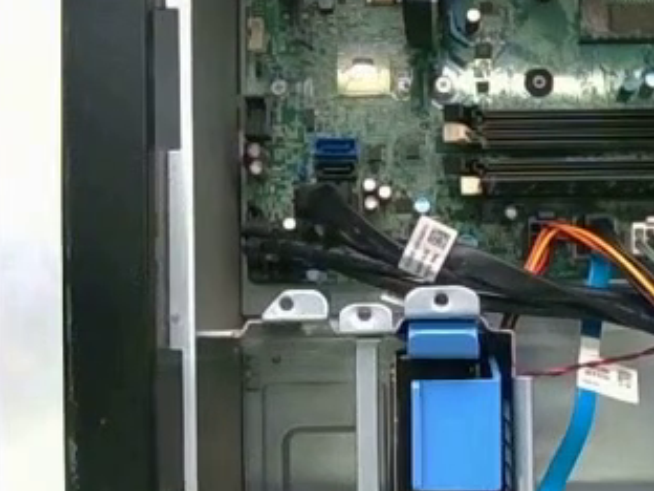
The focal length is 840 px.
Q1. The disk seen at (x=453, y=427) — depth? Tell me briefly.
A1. Roughly 18.9 centimeters from the viewpoint.

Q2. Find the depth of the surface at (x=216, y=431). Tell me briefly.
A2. Depth: 30.6 centimeters.

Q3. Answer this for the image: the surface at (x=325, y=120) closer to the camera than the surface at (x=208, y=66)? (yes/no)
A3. no

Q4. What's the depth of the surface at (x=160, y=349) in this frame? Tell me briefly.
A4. It's 18.7 centimeters away.

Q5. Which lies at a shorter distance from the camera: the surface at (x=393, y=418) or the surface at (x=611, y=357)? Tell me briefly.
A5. The surface at (x=393, y=418) sits closer.

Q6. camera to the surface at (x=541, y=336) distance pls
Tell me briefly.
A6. It's about 29.3 centimeters away.

